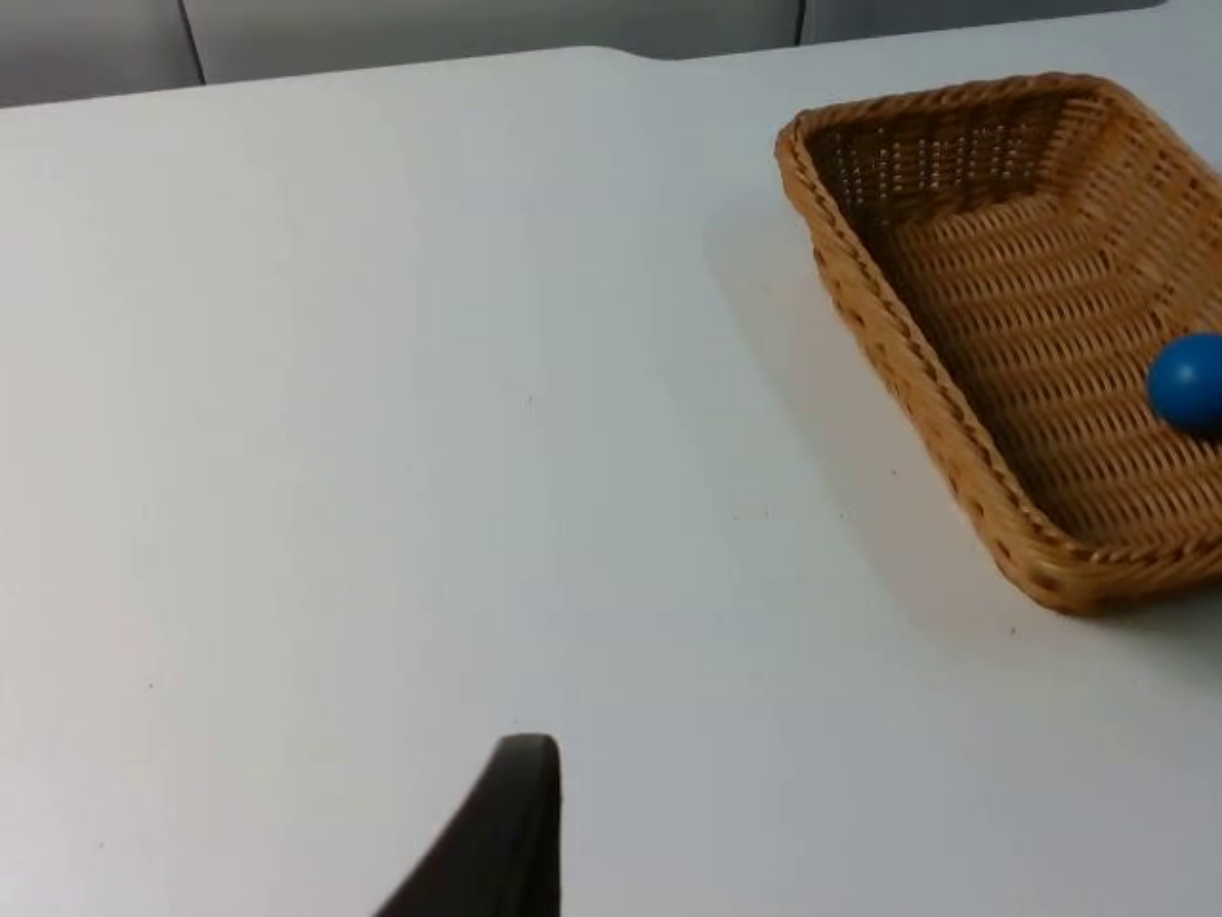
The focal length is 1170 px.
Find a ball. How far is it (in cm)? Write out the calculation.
Location: (1188, 383)
Opposite edges: (1183, 337), (1183, 432)
Apparent span = 432 - 337 = 95 px
Physical span ≈ 4.3 cm
Depth = focal length × physical span / apparent span = 1170 × 4.3 / 95 = 53.0 cm
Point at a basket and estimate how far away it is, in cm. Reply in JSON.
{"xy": [898, 344], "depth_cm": 49.4}
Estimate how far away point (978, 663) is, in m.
0.452
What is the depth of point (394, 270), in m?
0.607
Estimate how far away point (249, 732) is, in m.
0.426
